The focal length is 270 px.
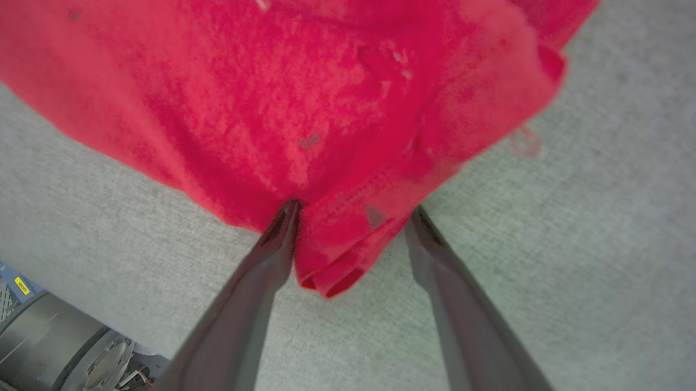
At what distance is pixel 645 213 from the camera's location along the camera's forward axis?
0.080m

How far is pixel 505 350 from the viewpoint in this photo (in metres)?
0.056

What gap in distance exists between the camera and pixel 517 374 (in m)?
0.053
